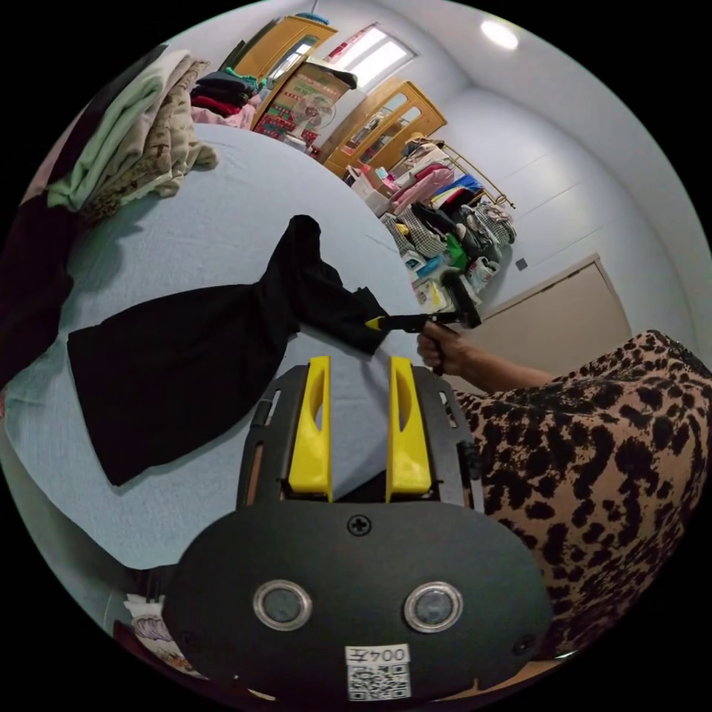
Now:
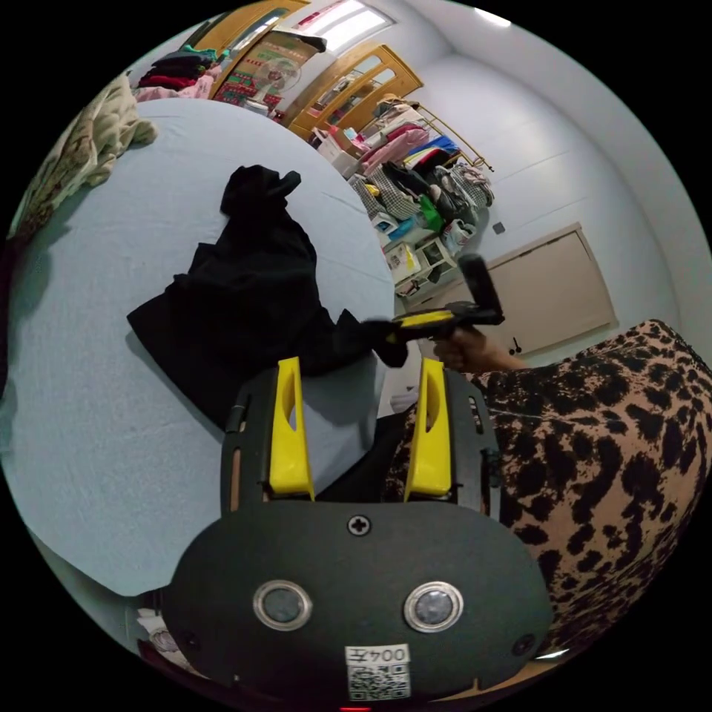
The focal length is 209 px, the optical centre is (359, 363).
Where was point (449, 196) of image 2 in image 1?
[474, 234]
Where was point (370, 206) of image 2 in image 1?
[400, 244]
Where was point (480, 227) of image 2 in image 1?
[503, 264]
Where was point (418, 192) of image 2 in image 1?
[445, 231]
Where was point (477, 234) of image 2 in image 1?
[500, 271]
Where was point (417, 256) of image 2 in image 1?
[444, 292]
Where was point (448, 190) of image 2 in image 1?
[472, 229]
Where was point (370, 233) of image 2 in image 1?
[401, 270]
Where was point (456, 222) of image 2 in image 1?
[480, 259]
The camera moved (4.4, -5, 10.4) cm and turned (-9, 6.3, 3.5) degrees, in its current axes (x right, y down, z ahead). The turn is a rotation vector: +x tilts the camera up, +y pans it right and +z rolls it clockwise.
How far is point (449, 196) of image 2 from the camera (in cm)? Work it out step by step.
Same point in image 1: (474, 234)
Lens distortion: too large to triangulate
Depth by eye ≈ 185.9 cm
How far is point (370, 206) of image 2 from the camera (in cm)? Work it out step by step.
Same point in image 1: (400, 244)
Lens distortion: too large to triangulate
Depth by eye ≈ 176.1 cm
